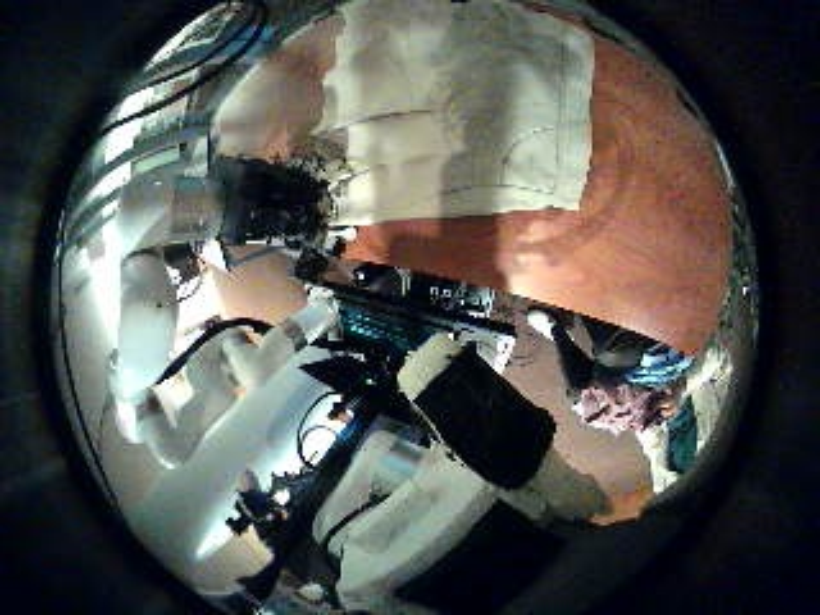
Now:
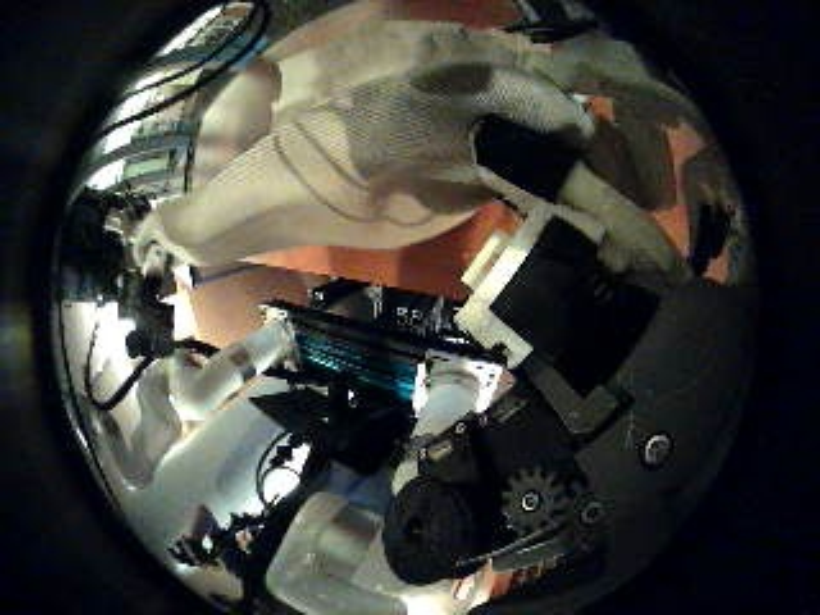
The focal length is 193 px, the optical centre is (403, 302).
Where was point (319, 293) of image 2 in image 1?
[360, 273]
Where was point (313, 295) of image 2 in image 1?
[355, 275]
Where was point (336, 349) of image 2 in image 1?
[377, 321]
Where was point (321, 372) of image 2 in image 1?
[361, 341]
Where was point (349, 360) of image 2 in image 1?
[388, 330]
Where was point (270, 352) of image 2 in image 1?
[318, 325]
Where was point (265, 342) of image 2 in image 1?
[312, 316]
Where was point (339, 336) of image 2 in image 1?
[379, 310]
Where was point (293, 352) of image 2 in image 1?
[336, 324]
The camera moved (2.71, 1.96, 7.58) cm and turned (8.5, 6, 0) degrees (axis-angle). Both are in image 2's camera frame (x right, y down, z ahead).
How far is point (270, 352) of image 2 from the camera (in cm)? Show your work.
In image 1: (318, 325)
Lens distortion: too large to triangulate
Depth ~ 39.5 cm
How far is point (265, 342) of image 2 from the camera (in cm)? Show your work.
In image 1: (312, 316)
Lens distortion: too large to triangulate
Depth ~ 39.1 cm
